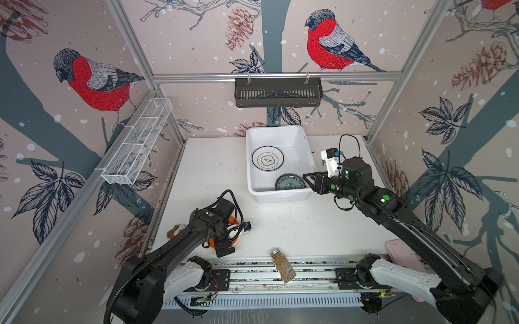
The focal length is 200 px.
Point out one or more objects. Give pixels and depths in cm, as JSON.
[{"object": "white plate green rim", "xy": [265, 158], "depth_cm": 111.1}, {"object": "glass spice jar", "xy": [287, 273], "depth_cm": 72.3}]
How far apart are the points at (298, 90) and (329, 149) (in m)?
0.455
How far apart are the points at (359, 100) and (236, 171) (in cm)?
77.8
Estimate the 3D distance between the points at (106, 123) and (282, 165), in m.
0.784
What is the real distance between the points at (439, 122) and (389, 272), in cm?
57.1
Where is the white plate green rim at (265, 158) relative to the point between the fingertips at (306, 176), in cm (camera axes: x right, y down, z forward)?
-14.9, -6.0, 40.0
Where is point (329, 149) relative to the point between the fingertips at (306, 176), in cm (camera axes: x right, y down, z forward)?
5.5, -9.4, -8.9
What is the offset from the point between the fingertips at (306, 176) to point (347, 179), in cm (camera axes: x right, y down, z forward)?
7.5, -0.8, -17.4
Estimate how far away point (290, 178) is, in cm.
102.7
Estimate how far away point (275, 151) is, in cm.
113.9
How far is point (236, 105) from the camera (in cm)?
93.0
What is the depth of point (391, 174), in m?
1.066
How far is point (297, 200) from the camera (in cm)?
94.4
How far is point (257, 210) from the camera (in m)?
0.935
